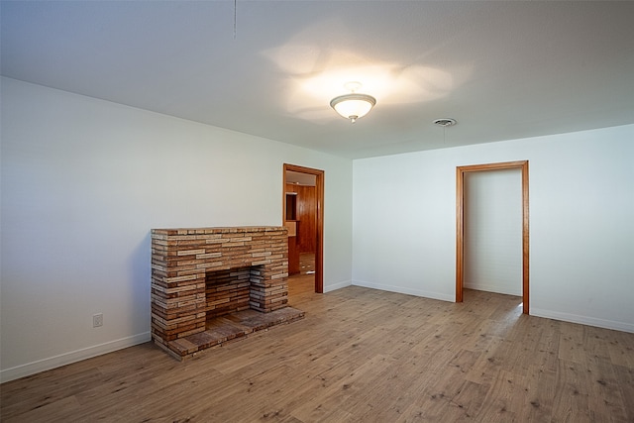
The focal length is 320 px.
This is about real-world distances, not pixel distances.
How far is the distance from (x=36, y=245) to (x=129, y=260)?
722 millimetres

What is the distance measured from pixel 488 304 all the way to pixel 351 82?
13.1 ft

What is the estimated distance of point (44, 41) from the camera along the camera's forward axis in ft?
6.50

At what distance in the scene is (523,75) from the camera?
240cm

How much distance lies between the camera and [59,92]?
2.76 meters

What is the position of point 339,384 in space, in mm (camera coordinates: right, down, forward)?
(171, 1327, 2457)

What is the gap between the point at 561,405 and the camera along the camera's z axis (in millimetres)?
2197

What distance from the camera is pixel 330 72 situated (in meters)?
2.36

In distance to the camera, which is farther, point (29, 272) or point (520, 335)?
point (520, 335)

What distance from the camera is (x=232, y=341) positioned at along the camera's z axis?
127 inches

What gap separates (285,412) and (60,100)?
3.11 m

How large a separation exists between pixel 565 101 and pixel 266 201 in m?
3.46

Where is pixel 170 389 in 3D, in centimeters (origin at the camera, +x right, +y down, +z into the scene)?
(-108, 132, 237)

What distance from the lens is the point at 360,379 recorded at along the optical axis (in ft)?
8.32

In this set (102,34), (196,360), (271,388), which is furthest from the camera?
(196,360)

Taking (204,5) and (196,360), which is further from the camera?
(196,360)

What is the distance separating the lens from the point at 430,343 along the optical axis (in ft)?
10.7

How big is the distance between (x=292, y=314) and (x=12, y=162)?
3.00 m

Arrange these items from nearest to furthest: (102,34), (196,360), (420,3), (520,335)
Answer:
(420,3) < (102,34) < (196,360) < (520,335)

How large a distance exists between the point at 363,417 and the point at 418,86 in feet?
8.06

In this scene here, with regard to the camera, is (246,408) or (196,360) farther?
(196,360)

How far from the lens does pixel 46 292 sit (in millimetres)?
2688

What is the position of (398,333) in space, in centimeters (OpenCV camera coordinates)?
(90, 135, 355)
